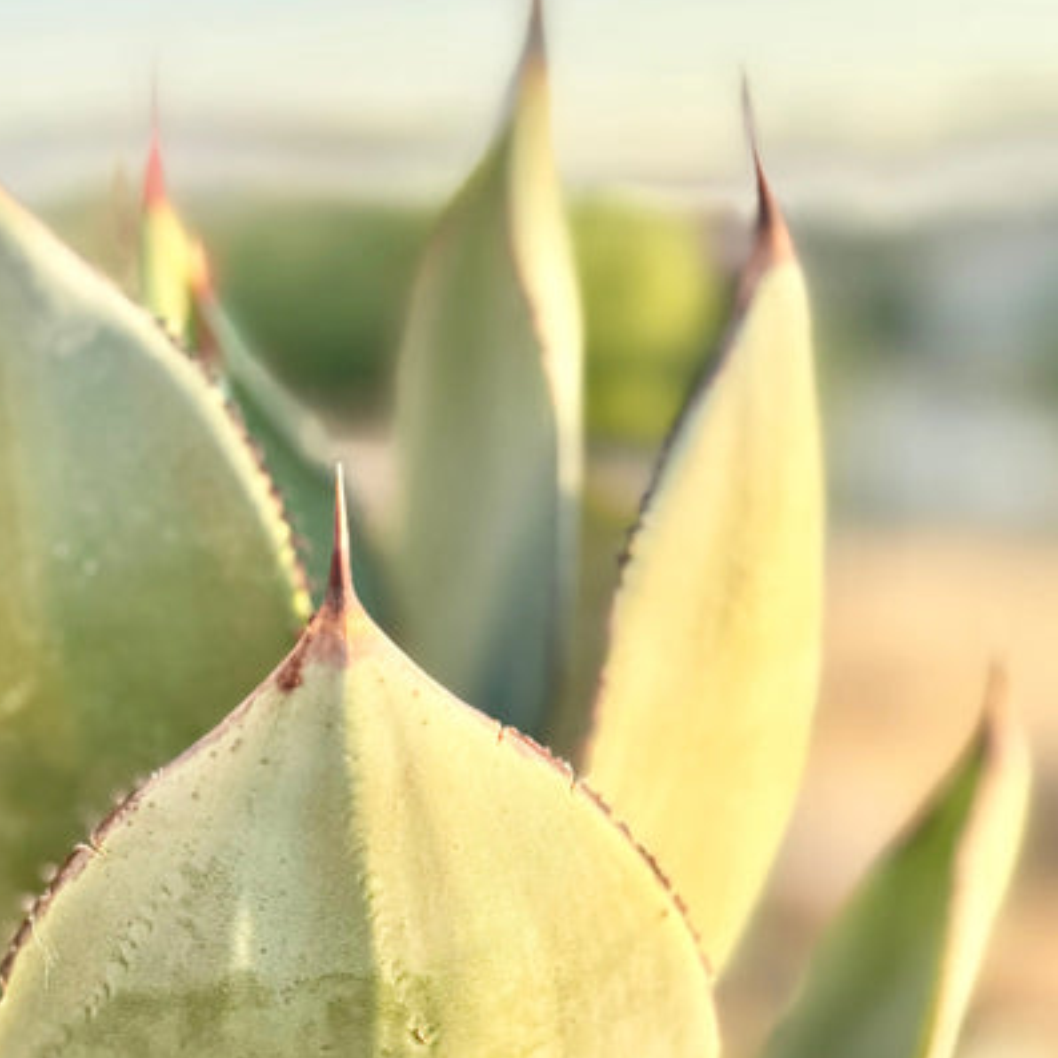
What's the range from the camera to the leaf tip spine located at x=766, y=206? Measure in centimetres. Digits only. 36.2
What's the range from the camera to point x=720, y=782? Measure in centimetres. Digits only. 38.4
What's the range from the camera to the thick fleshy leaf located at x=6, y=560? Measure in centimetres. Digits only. 36.9
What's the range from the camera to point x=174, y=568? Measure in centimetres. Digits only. 37.1
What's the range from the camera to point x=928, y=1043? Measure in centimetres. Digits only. 37.4
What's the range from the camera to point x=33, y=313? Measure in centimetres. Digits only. 36.3
